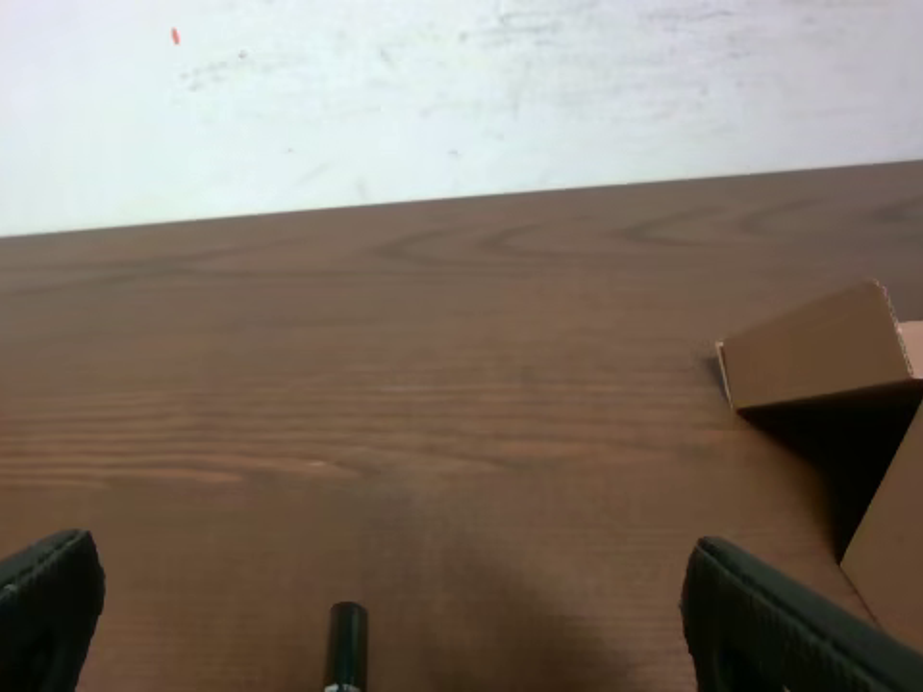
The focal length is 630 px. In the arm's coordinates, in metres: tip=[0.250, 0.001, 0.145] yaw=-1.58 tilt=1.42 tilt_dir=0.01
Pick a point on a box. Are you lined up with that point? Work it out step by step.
Box: pixel (835, 352)
Where the gripper would land if it went straight down: below the picture
Gap right in the picture ≈ 0.168 m
Gap up in the picture ≈ 0.140 m
Picture right, in the arm's axes = (cos(yaw), sin(yaw)) = (cos(-1.58), sin(-1.58)) = (-0.009, -1.000)
Picture up, in the arm's axes = (-sin(yaw), cos(yaw)) = (1.000, -0.009)
Move = gap right × picture right + gap up × picture up = 0.168 × (-0.009, -1.000) + 0.140 × (1.000, -0.009) = (0.138, -0.169) m
New position = tip + move = (0.250, 0.001) + (0.138, -0.169) = (0.388, -0.168) m
Distance to move = √(0.138² + (-0.169)²) = 0.218 m
Lined up (within 0.02 m)? 0.218 ≥ 0.02, so no
